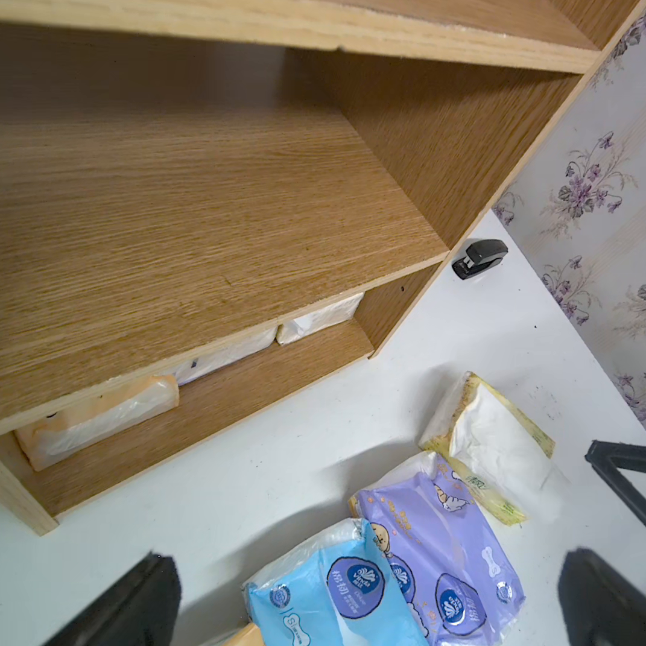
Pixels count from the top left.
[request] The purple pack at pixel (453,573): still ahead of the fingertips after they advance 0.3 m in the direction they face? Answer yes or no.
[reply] no
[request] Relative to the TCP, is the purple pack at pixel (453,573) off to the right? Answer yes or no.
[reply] yes
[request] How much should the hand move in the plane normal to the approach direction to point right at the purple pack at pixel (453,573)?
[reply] right by 0.065 m, then down by 0.216 m
